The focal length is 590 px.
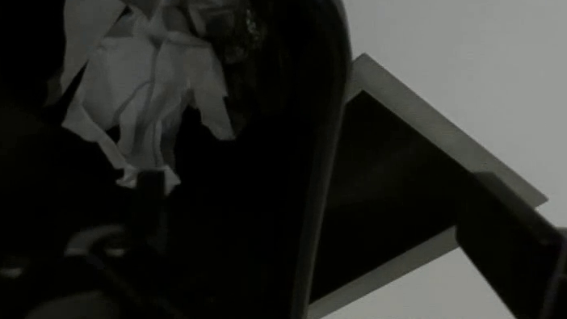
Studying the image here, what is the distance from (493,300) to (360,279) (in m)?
0.098

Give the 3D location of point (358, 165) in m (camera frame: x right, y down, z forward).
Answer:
(0.047, 0.003, 0.395)

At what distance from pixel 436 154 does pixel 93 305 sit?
30.5 centimetres

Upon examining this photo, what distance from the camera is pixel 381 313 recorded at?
521 mm

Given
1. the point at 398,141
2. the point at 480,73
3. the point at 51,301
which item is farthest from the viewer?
the point at 398,141

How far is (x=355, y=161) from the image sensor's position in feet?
1.292

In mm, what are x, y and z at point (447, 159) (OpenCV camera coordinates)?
(100, -1, 386)

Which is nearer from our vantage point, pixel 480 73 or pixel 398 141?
pixel 480 73

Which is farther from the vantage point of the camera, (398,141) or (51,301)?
(398,141)

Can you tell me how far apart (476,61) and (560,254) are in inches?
8.65

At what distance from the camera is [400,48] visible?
33.2 centimetres

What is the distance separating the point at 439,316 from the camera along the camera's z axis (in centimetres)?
51.0

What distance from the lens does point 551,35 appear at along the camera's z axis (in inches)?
12.66

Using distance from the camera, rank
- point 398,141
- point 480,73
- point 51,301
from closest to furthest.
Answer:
point 51,301, point 480,73, point 398,141

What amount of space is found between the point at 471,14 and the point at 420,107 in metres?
0.063

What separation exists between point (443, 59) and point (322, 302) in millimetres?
257

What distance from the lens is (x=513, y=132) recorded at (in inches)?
14.41

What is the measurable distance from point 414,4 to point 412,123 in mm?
78

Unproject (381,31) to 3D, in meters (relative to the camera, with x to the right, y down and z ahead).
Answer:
(0.051, -0.069, 0.325)

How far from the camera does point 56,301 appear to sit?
0.107 m

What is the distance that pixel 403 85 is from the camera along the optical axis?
34.9 centimetres

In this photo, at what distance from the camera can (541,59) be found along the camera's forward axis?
332mm
